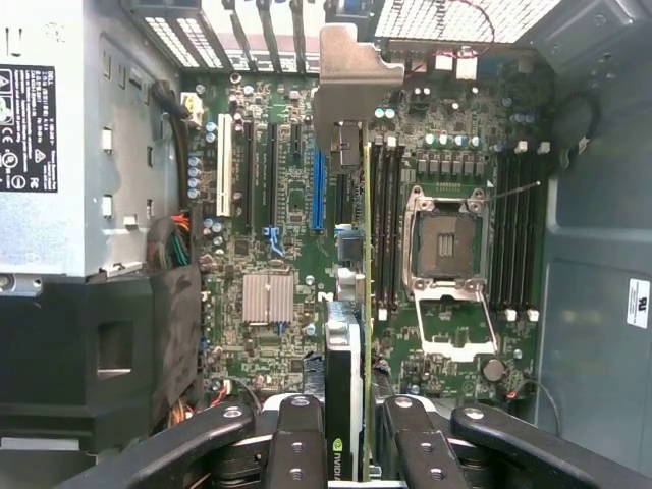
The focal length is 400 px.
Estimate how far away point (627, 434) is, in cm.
26.0
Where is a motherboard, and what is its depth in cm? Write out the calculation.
Location: (446, 138)
Edge pixels: (201, 240), (542, 227)
Span in pixels = √((542 − 201)² + (240 − 227)²) = 341 px
True span ≈ 30.7 cm
Depth = focal length × true span / span in pixels = 400 × 30.7 / 341 = 36.0 cm
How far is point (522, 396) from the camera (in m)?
0.373
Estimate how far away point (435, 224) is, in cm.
35.8
